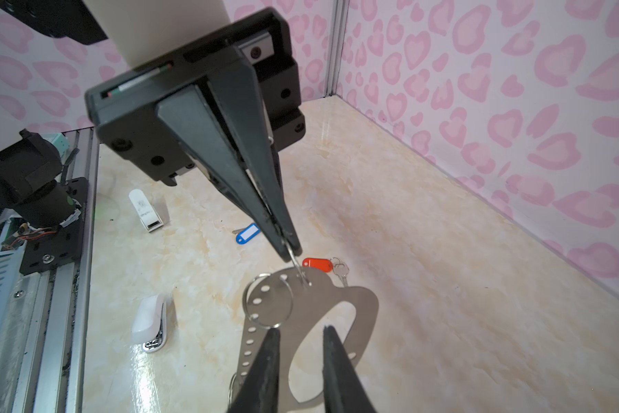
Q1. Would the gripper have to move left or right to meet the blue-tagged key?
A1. I'd say left.

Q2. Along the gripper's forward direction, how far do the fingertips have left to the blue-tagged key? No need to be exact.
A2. The blue-tagged key: 0.28 m.

